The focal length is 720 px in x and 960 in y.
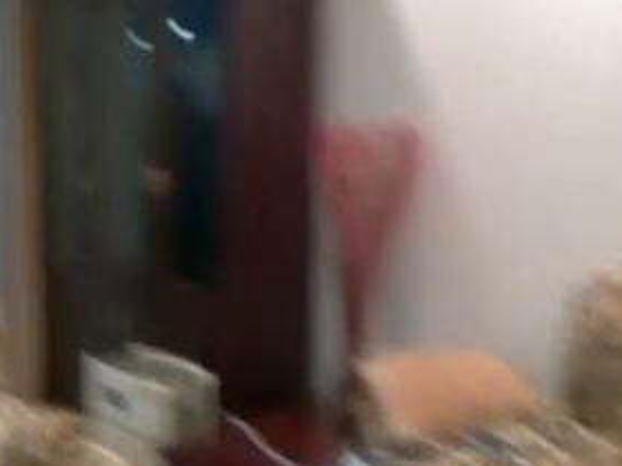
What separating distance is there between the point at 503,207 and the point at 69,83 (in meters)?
2.02

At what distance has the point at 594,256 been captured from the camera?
208.6cm

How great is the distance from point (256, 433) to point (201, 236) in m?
0.66

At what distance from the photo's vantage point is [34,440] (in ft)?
4.46

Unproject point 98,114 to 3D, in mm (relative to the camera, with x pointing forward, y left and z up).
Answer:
(3136, 896, 377)

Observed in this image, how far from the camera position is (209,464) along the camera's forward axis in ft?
6.81

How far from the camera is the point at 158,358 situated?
8.229 feet

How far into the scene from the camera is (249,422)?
2.38 metres

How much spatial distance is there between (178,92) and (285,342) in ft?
2.67

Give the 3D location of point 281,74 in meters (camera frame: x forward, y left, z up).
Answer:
(2.671, 0.103, 0.433)

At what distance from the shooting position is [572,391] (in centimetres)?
179.0

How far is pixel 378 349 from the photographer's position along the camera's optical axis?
263.9cm

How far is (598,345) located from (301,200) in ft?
4.26

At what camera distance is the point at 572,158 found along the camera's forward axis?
2130 mm

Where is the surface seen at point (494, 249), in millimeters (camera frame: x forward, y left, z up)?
(2313, -597, -41)

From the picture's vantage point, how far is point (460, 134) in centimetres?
239.3
